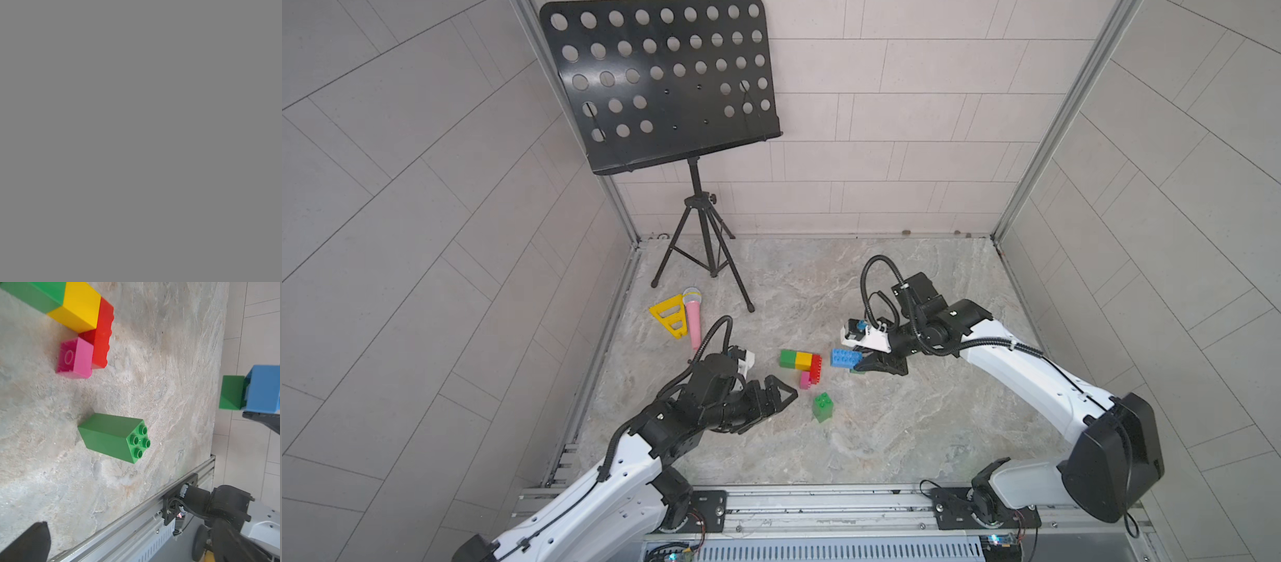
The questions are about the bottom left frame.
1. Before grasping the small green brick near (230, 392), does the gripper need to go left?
No.
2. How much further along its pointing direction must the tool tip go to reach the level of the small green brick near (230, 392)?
0.116m.
